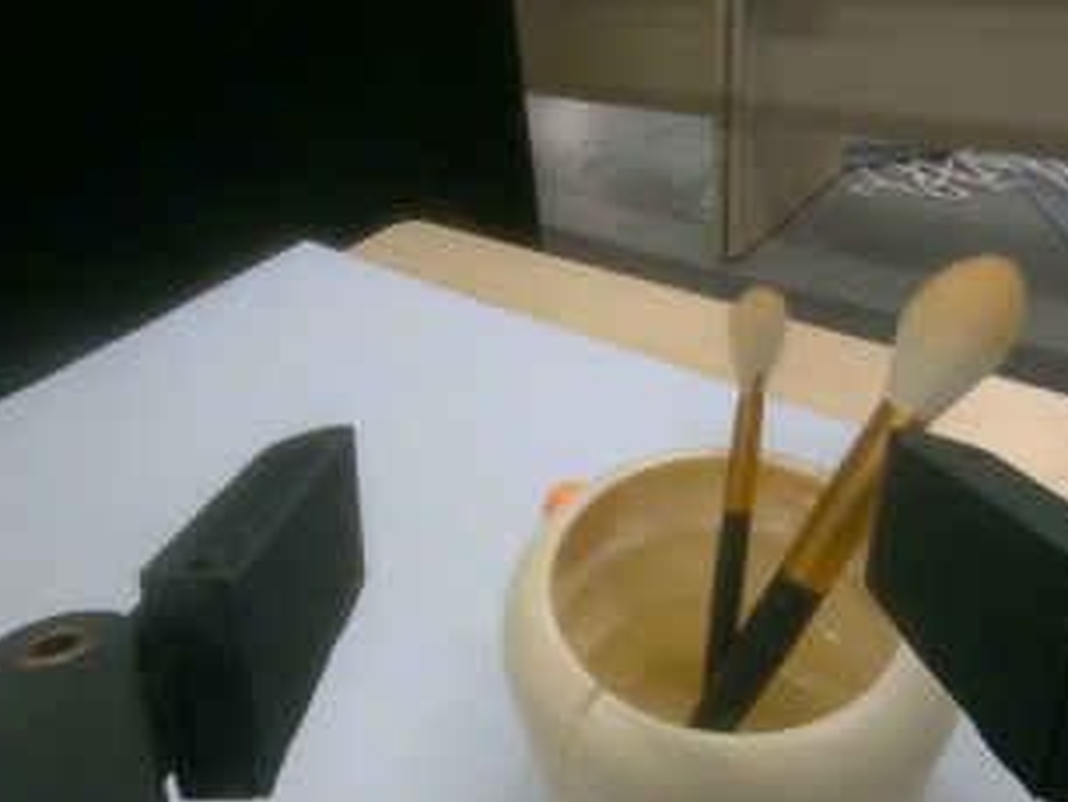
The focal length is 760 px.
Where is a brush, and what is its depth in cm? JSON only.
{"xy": [964, 309], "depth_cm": 15.4}
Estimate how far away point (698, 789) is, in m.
0.145
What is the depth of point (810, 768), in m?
0.143
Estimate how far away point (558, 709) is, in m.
0.160
